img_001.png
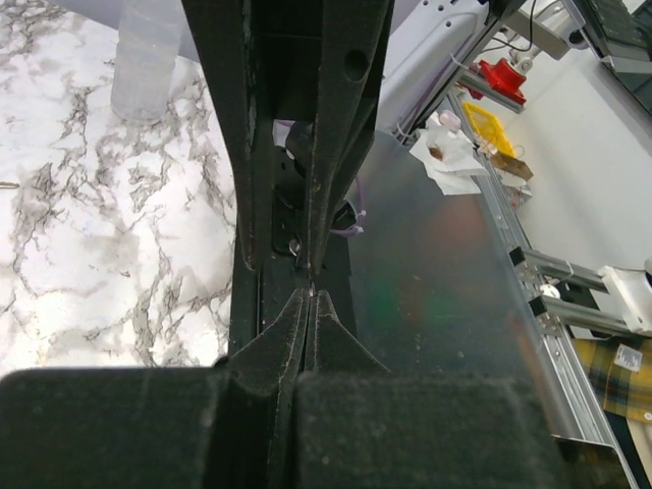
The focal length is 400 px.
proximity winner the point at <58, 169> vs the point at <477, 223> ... The point at <58, 169>
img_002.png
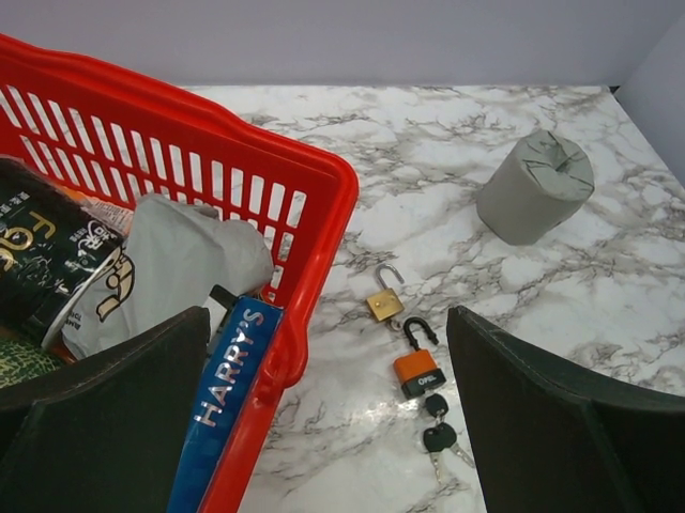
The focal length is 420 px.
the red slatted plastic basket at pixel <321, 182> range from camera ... 28.1 cm
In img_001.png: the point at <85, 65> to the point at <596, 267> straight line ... 230.9 cm
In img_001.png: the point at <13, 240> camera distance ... 36.3 cm
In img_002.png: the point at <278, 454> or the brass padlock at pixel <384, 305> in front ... The point at <278, 454>
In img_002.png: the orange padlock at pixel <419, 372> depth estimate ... 44.1 cm
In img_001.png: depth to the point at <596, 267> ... 204.2 cm
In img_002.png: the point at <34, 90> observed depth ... 29.4 cm
